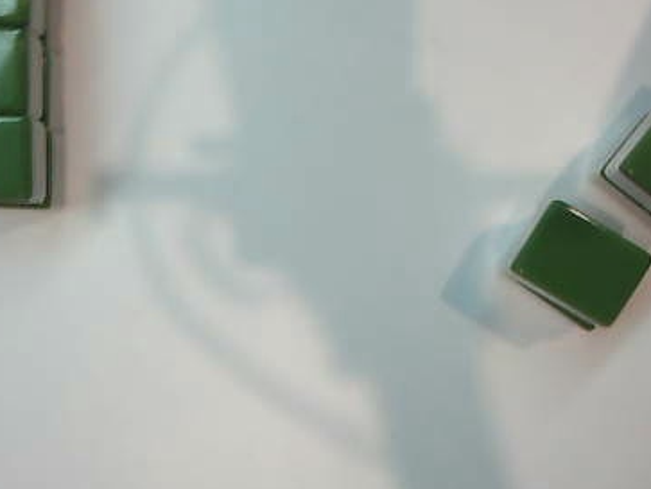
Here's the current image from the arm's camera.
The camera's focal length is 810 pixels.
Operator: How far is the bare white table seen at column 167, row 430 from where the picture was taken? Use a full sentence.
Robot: Along the camera's viewing axis, the bare white table seen at column 167, row 430 is 351 millimetres out.
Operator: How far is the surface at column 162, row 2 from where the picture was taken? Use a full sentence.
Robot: Along the camera's viewing axis, the surface at column 162, row 2 is 351 millimetres out.
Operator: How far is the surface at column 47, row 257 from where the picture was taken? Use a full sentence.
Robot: Along the camera's viewing axis, the surface at column 47, row 257 is 351 millimetres out.
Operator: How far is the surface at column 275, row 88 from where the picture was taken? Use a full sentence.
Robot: Along the camera's viewing axis, the surface at column 275, row 88 is 352 millimetres out.
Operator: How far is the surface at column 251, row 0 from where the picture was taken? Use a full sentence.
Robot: Along the camera's viewing axis, the surface at column 251, row 0 is 351 millimetres out.
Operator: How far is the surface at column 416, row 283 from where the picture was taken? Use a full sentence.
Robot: Along the camera's viewing axis, the surface at column 416, row 283 is 352 millimetres out.
